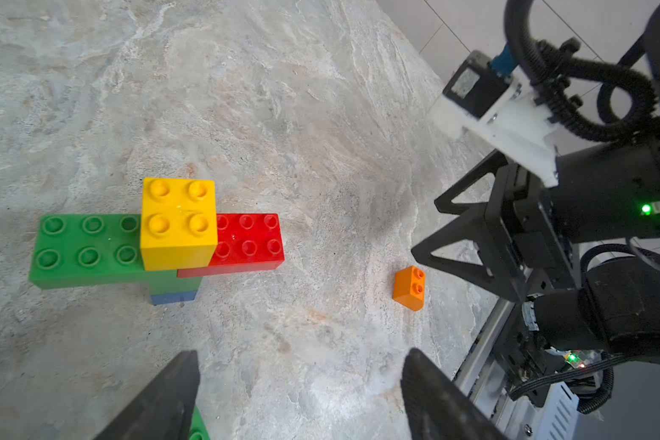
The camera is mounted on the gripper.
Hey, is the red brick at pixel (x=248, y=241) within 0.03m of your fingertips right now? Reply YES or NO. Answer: NO
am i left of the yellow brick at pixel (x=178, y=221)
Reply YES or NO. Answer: NO
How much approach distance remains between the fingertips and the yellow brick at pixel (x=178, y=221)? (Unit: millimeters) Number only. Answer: 43
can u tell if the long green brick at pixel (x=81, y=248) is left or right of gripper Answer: left
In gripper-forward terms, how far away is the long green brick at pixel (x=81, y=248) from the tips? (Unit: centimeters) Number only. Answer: 5.0
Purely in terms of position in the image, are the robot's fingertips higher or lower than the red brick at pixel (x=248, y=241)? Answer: lower
